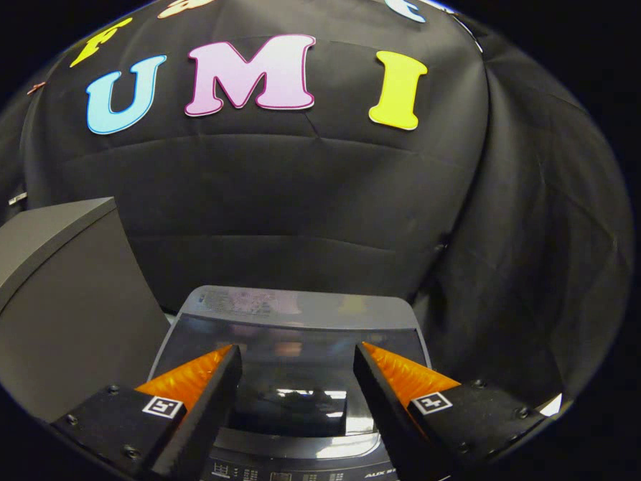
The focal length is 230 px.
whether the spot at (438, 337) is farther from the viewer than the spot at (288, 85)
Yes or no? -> Yes
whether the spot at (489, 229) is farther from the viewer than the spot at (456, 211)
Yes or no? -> No
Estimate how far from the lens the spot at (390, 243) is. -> That's 734 mm.
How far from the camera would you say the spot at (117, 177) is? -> Somewhere near 506 mm.
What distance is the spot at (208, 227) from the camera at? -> Roughly 648 mm.
